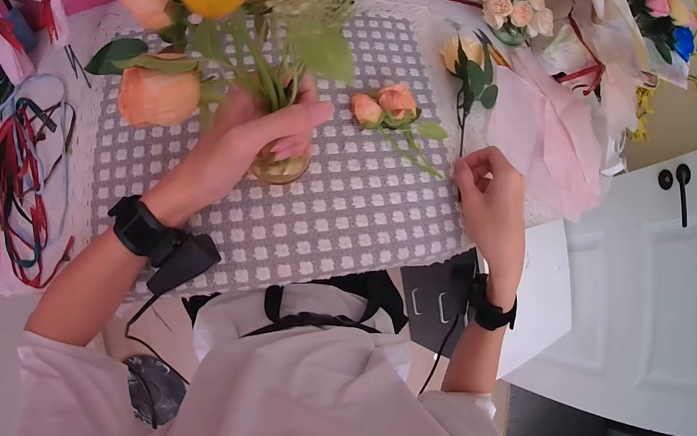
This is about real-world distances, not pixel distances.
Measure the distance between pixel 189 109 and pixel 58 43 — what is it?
0.880 ft

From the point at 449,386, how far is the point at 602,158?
517mm

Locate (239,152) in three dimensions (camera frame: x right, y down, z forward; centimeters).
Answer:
(-6.9, -4.2, 19.0)

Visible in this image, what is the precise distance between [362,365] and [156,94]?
0.457 metres

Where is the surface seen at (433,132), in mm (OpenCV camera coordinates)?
(94, -92, 327)

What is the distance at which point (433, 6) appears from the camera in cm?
40.5

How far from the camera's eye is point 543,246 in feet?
2.719

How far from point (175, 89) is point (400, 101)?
0.783 ft

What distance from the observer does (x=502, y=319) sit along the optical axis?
0.316 metres

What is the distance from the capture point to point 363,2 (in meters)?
0.370

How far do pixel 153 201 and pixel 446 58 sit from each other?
1.277ft

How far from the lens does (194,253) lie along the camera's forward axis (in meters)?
0.232

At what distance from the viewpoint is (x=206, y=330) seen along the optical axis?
50.0 centimetres

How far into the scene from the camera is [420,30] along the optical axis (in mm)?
383

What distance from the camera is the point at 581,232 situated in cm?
79.0

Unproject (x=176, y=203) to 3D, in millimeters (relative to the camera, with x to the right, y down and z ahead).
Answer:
(-128, -10, 209)

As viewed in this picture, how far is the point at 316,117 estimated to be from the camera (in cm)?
20.5
